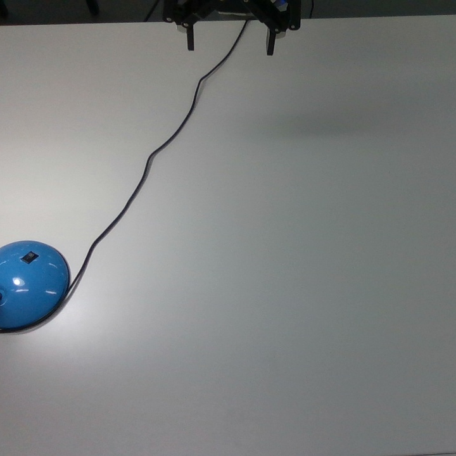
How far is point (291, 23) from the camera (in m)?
0.627
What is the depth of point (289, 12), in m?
0.613
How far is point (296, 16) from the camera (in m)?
0.619
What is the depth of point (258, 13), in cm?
60.5
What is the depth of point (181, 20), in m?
0.614
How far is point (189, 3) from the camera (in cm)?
61.7
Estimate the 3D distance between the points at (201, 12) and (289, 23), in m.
0.097
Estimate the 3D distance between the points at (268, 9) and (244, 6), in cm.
3.3
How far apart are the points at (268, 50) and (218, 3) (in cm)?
9.6
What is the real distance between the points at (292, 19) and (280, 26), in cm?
1.8
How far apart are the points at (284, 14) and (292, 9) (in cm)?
2.6
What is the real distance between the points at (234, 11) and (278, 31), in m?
0.057
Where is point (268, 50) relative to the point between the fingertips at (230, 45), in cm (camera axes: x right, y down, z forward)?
4.5, 0.7, -0.4
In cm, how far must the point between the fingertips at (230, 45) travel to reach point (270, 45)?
5.0
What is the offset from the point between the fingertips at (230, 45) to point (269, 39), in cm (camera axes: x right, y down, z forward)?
4.7, -0.2, -1.6
